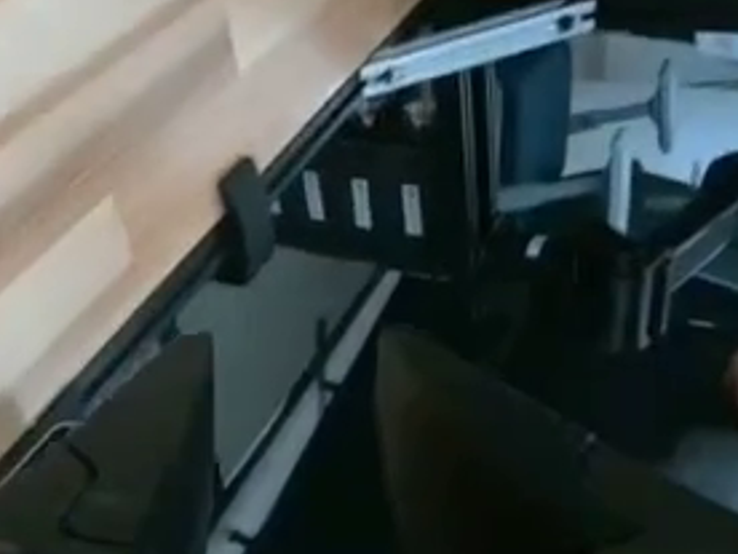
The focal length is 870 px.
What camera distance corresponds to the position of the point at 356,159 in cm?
68.3

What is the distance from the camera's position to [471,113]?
659 millimetres

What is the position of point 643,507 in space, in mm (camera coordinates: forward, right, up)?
(68, 20, -17)

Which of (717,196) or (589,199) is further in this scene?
(589,199)

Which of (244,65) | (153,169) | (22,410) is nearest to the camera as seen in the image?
(22,410)

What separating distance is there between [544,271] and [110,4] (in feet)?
1.582

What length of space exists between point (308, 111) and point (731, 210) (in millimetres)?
487

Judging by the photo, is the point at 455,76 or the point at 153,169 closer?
the point at 153,169

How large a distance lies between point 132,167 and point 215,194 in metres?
0.062

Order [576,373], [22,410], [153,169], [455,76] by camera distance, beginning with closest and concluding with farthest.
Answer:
[22,410], [153,169], [455,76], [576,373]

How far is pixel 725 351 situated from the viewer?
2.098ft

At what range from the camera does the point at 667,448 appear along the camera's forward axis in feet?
2.061

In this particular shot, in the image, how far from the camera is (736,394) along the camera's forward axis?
0.620 meters

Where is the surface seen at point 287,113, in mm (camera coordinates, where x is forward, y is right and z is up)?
(443, -43, 84)

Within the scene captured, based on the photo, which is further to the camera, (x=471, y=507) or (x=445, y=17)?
(x=445, y=17)

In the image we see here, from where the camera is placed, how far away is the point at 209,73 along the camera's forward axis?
37.2 centimetres

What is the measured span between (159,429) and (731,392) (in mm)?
604

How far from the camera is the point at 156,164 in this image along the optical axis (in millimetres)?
348

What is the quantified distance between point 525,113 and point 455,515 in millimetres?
2125

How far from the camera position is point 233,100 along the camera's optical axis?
39.2 centimetres

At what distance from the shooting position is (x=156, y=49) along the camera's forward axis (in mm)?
335

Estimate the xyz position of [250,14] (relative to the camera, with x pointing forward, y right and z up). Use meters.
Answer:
(0.394, -0.056, 0.122)

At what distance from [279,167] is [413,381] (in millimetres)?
356
